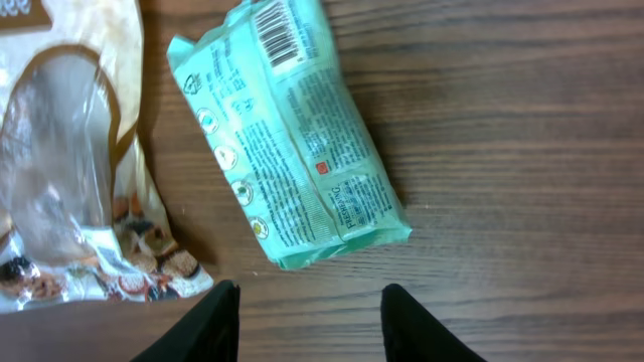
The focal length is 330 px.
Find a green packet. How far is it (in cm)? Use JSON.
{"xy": [258, 74], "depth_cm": 13.8}
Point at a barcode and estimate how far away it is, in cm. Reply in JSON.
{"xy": [274, 25], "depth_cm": 13.2}
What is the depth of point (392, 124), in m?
0.156
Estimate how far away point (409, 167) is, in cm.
16.0
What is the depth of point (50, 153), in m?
0.174
